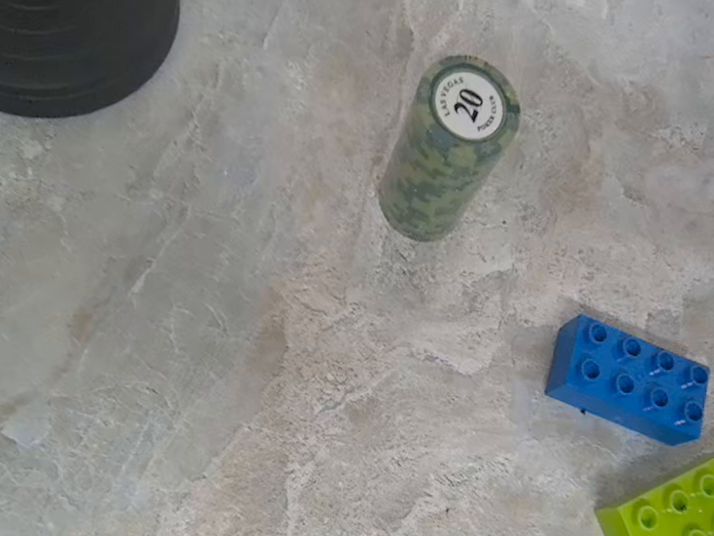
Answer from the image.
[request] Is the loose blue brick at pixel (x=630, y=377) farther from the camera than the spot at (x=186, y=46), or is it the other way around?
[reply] The spot at (x=186, y=46)
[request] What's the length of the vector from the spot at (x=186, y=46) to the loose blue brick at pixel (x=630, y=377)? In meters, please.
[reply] 0.239 m
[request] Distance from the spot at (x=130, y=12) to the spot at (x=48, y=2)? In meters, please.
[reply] 0.032 m
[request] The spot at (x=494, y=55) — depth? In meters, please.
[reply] 0.343 m
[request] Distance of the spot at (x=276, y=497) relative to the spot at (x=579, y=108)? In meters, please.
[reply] 0.234 m
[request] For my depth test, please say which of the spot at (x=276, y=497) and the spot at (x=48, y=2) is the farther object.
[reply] The spot at (x=48, y=2)
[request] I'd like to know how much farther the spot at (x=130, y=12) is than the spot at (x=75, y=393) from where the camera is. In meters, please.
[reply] 0.052 m
